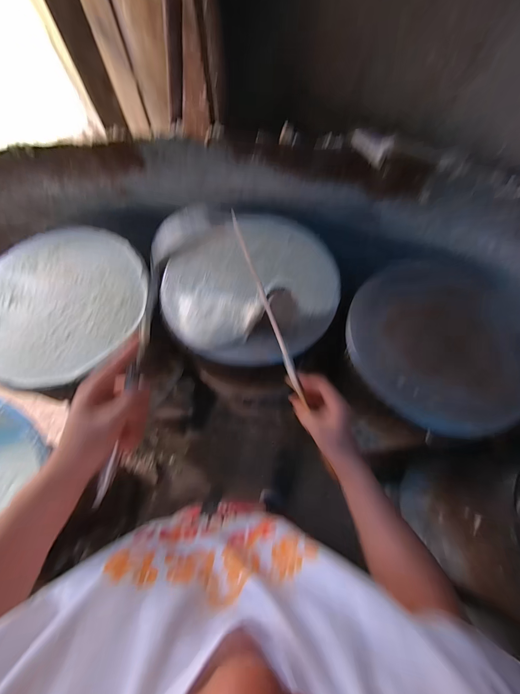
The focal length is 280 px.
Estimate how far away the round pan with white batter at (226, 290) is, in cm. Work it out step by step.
Edges: (159, 288), (340, 288)
True span ≈ 38.0 cm
Span in pixels = 340 - 159 = 181 px
Depth = focal length · true span / span in pixels = 280 · 38.0 / 181 = 58.8 cm
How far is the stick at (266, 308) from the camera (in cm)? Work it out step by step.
Edges: (231, 210), (305, 406)
True span ≈ 33.7 cm
Span in pixels = √((305 - 231)² + (406 - 210)²) = 210 px
Depth = focal length · true span / span in pixels = 280 · 33.7 / 210 = 44.9 cm
